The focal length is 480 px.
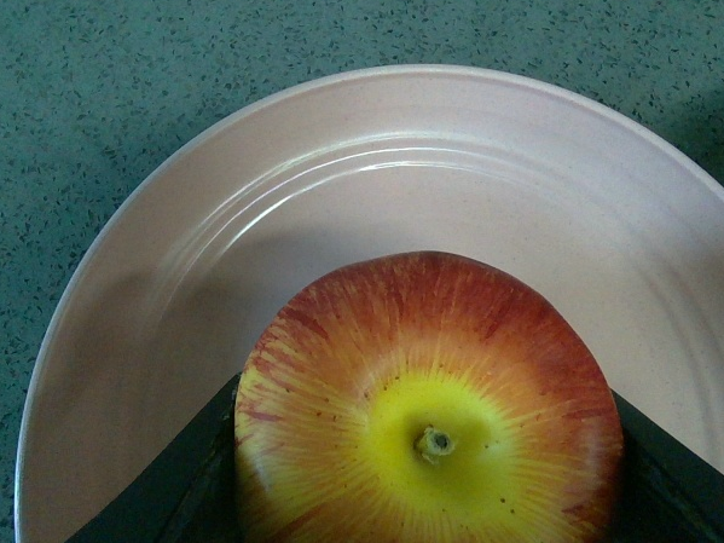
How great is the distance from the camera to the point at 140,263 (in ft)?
0.436

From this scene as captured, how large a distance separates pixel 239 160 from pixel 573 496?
0.391ft

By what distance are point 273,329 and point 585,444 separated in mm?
51

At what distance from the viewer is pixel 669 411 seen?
0.442 feet

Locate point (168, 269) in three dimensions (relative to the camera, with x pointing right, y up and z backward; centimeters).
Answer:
(-5.6, 0.1, -13.8)

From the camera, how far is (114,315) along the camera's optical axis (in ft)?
0.420

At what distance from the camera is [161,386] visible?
5.27 inches

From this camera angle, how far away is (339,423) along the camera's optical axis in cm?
7.2

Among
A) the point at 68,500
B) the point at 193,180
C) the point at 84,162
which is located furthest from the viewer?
the point at 84,162

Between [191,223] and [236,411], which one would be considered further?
[191,223]

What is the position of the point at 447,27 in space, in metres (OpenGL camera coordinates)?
(0.034, 0.096, -0.189)

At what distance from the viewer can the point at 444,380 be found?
74 mm

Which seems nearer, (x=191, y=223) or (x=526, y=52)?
(x=191, y=223)

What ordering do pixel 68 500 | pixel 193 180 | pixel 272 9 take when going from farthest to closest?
pixel 272 9
pixel 193 180
pixel 68 500

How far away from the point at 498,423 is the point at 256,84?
155mm

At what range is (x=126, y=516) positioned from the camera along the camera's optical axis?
2.40 inches

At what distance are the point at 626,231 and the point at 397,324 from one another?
4.03 inches

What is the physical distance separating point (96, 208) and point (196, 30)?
0.269 feet

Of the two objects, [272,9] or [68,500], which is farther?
[272,9]

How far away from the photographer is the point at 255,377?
7.6 cm

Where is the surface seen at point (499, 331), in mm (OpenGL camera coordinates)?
(22, -10, -76)

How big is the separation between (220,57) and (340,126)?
7.0 cm

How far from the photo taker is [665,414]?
0.442ft
